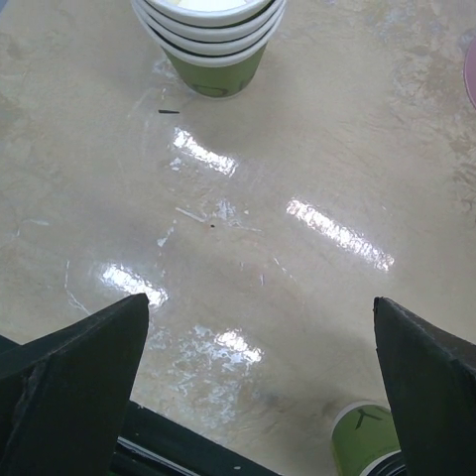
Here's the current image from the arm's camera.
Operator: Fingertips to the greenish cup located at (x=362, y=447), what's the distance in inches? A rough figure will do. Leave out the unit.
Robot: 7
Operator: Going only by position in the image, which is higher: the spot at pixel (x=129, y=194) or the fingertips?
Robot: the spot at pixel (x=129, y=194)
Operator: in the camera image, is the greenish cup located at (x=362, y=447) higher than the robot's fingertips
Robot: no
